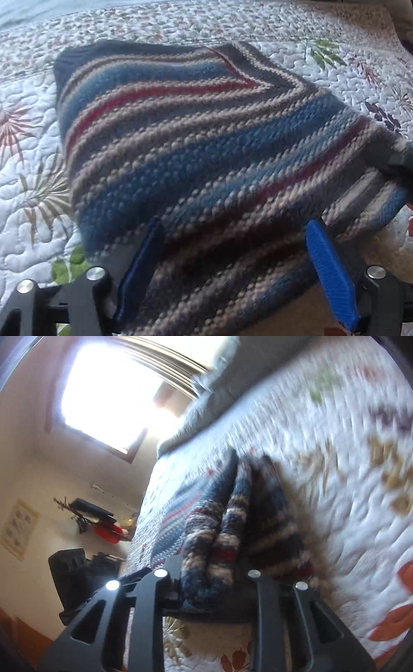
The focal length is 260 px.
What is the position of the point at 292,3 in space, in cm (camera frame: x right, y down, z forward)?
(19.7, -38.9, 50.6)

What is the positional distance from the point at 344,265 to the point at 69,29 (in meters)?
0.45

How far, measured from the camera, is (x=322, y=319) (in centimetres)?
18.7

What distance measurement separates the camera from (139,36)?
346mm

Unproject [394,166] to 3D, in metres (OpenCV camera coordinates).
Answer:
(0.138, 0.001, 0.158)

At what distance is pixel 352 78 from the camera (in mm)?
401

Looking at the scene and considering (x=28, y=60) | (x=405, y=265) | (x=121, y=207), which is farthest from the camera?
(x=28, y=60)

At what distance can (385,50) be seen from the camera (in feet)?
1.73

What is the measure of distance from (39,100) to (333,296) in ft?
1.07

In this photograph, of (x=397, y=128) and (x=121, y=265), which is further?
(x=397, y=128)

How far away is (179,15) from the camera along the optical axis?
392 mm

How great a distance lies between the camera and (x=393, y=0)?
550mm

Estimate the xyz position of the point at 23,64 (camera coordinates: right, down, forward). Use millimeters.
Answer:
(-260, -136, 278)

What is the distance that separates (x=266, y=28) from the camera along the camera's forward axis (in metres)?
0.42

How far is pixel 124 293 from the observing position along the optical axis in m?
0.07

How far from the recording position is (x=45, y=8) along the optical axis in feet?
1.20

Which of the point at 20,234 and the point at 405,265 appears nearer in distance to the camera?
the point at 20,234

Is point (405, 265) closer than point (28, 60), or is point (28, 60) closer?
point (405, 265)

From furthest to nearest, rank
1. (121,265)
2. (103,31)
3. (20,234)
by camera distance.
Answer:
(103,31), (20,234), (121,265)

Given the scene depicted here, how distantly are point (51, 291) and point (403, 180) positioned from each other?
241 mm

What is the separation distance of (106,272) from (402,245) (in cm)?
31.1

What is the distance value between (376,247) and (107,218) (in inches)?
10.36

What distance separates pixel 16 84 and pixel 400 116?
627mm
